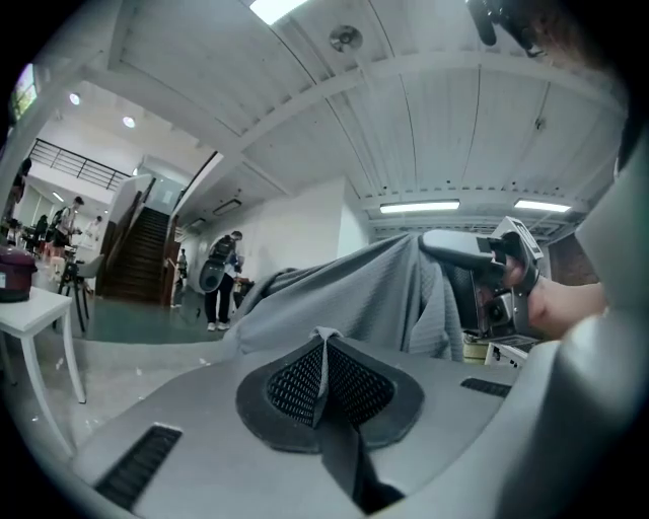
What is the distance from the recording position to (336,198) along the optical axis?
86.84 inches

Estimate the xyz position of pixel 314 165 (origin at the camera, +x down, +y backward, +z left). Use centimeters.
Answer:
(-145.9, -210.3, 12.8)

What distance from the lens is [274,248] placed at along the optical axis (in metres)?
2.645

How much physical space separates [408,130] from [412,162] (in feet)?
1.744

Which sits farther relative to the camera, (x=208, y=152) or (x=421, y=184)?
(x=208, y=152)

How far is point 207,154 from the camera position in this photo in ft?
12.486

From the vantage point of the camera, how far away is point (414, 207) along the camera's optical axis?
1.996m

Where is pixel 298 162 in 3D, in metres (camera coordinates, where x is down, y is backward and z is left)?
(-1.492, -2.058, 0.370)

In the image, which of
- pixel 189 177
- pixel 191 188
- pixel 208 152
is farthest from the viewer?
pixel 189 177

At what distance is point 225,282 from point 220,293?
8.13 inches

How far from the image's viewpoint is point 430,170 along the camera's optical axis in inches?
68.87

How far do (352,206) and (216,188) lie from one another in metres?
2.906

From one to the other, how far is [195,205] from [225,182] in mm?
1932

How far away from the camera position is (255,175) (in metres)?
2.391

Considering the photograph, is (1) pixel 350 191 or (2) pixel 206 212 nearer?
(1) pixel 350 191

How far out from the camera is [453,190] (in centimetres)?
195.1

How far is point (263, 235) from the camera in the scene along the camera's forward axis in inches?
114.14

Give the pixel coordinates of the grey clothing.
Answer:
[370, 290]
